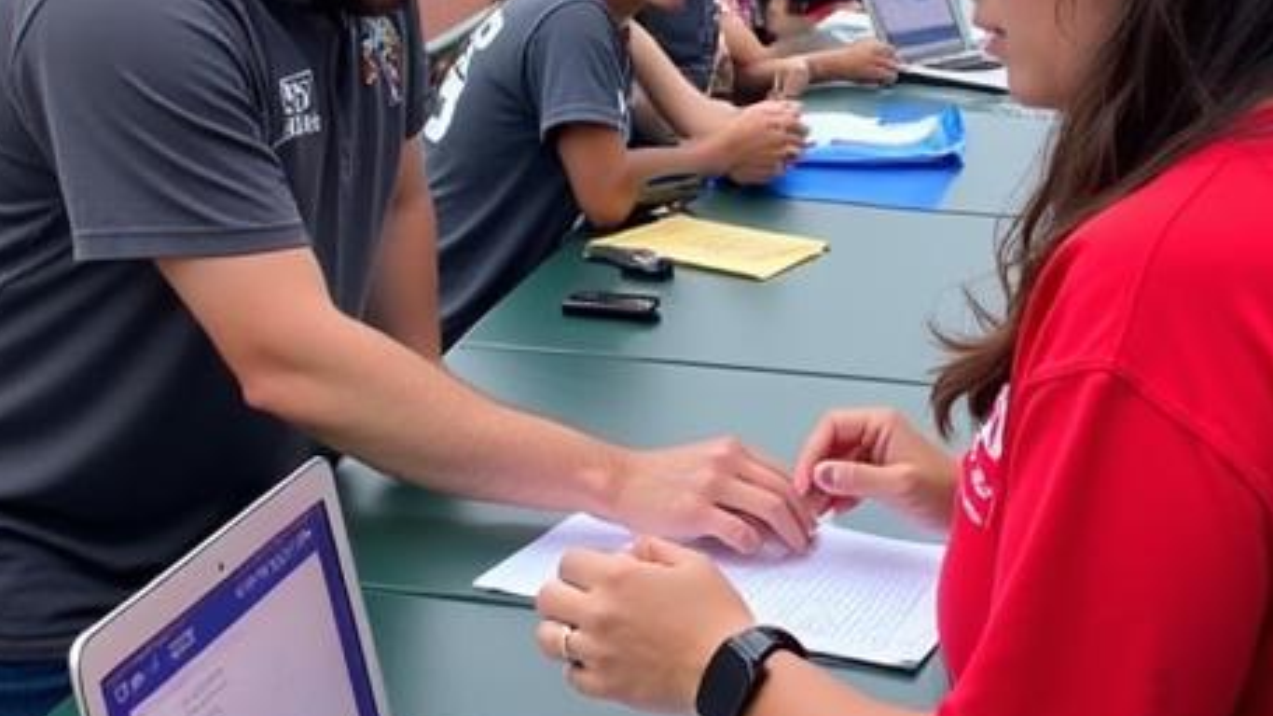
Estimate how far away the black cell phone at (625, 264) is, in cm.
437.1
